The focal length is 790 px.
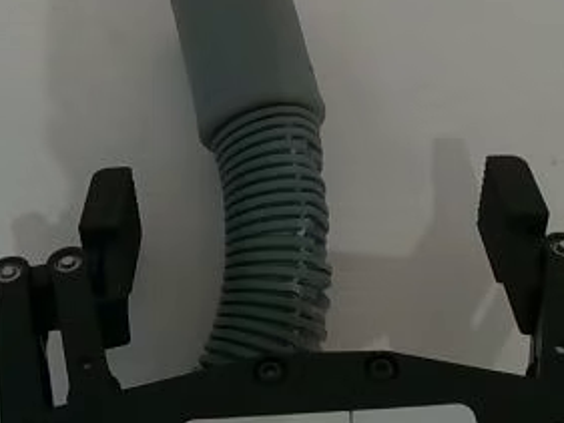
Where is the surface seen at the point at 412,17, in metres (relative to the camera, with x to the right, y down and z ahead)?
(0.031, -0.046, 0.181)

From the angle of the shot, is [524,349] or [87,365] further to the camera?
[524,349]

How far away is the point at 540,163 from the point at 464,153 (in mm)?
17

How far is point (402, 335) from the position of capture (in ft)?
0.535

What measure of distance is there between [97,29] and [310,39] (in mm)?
48

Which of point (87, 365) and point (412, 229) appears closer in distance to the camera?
point (87, 365)

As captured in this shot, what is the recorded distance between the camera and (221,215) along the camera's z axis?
166mm

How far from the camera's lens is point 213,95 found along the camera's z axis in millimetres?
143

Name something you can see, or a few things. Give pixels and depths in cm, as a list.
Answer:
- ribbed bend (273, 227): 15.1 cm

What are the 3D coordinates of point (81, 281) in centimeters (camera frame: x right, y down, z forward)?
(-3.7, 1.3, 14.7)

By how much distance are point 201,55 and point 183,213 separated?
0.035 m

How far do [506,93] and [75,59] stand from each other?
0.098 meters

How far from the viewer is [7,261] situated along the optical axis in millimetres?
150

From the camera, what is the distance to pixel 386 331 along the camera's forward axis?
0.534 feet

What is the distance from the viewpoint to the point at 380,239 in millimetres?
167

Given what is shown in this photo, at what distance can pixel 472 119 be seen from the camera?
0.176 metres

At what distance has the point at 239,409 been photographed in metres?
0.114
